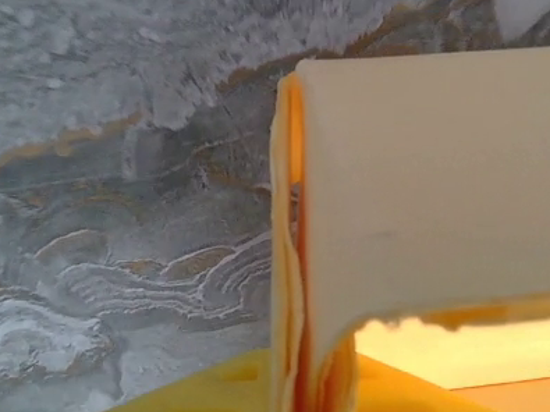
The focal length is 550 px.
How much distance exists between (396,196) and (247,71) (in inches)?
2.34

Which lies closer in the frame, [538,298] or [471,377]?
[538,298]

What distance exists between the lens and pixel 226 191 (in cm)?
12.1

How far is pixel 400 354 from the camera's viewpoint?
0.415 feet

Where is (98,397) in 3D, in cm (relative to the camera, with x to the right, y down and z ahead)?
(-4.4, 4.8, 14.0)

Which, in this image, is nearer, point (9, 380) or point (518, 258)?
point (518, 258)

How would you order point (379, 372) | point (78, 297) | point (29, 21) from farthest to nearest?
point (78, 297) → point (29, 21) → point (379, 372)

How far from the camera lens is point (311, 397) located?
6.3 centimetres

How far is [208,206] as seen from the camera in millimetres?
122

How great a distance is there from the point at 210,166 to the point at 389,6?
0.050 m

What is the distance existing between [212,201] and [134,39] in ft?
0.124

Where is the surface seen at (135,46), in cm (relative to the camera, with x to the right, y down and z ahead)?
(-2.8, -3.2, 10.8)

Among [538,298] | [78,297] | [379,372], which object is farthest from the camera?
[78,297]

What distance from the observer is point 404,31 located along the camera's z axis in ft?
0.361

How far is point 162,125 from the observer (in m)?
0.115

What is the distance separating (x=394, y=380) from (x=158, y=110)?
0.070 metres

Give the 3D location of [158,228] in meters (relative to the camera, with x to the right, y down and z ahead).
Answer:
(-0.026, 0.005, 0.124)

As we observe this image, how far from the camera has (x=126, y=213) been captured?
12.2cm

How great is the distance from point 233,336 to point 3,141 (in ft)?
0.224

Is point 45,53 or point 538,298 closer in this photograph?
point 538,298

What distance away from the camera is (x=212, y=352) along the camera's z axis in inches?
5.39

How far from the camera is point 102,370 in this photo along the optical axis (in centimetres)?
13.7

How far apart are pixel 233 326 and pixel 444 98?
82mm
